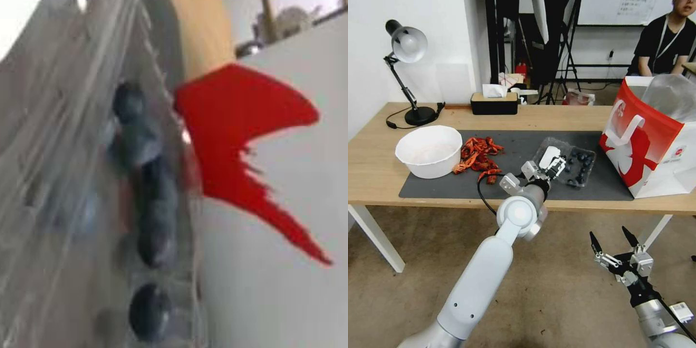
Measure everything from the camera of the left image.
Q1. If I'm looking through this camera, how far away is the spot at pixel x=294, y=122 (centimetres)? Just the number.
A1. 36.3

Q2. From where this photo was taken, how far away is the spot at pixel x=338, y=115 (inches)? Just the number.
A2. 13.9

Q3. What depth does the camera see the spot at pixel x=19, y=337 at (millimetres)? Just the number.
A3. 170

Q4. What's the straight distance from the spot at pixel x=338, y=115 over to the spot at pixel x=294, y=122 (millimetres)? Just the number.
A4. 26

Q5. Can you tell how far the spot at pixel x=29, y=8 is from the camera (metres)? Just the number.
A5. 0.225

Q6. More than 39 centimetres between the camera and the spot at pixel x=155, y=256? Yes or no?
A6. No

